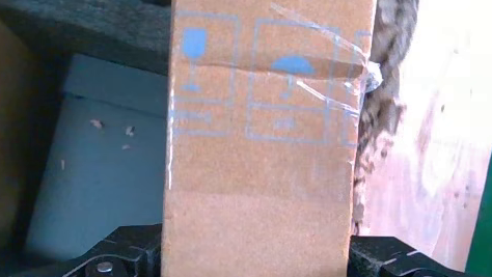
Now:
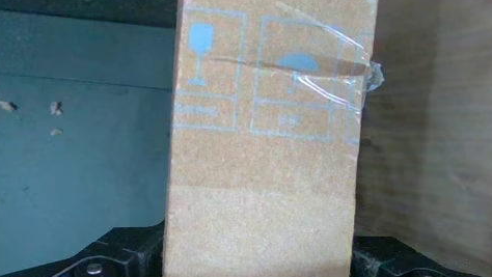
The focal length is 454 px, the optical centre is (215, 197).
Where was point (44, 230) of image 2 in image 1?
[103, 214]
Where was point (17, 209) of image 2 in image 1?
[88, 195]
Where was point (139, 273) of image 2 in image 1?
on the gripper
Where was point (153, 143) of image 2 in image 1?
hidden
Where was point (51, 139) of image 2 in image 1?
[122, 151]
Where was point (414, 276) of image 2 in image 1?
on the gripper
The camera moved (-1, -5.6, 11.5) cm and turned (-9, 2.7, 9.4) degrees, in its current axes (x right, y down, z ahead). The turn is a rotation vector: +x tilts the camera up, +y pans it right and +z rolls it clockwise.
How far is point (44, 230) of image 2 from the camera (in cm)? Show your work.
In image 1: (103, 214)
Lens distortion: small
Without the rotation = (103, 214) rotated by (9, -2.7, -9.4) degrees = (78, 163)
Parallax in y = 163 − 230 = -67 px
Pixels from centre = 163 − 197 = -34 px
Depth = (focal length × move down − pixels from centre × move ahead) / parallax = (454 × (-5.6) − (-34) × 11.5) / (-67) = (-2542.4 − (-391)) / (-67) = -2151.4 / (-67) = 32.1 cm
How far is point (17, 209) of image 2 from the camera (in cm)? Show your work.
In image 1: (88, 195)
Lens distortion: small
Without the rotation = (88, 195) rotated by (9, -2.7, -9.4) degrees = (59, 146)
Parallax in y = 146 − 209 = -63 px
Pixels from centre = 146 − 197 = -51 px
Depth = (focal length × move down − pixels from centre × move ahead) / parallax = (454 × (-5.6) − (-51) × 11.5) / (-63) = (-2542.4 − (-586.5)) / (-63) = -1955.9 / (-63) = 31.0 cm
